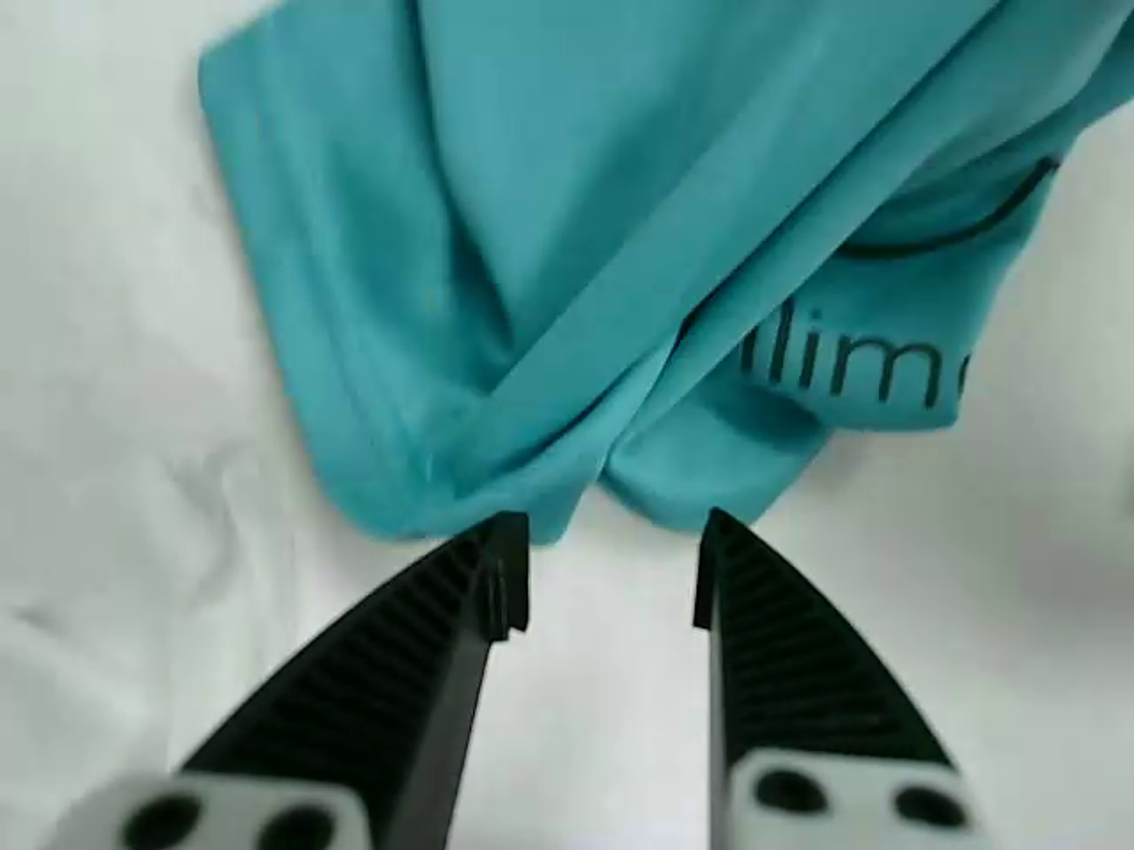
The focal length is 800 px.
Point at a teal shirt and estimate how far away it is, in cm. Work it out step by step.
Position in the image: (583, 232)
Edges: (252, 272), (1007, 272)
Size in pixels = 1007 − 252 = 755 px
Physical size ≈ 17.4 cm
Depth = focal length × physical size ÷ size in pixels = 800 × 17.4 ÷ 755 = 18.4 cm
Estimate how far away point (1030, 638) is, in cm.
19.6
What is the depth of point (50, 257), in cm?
19.5
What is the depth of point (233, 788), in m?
0.073
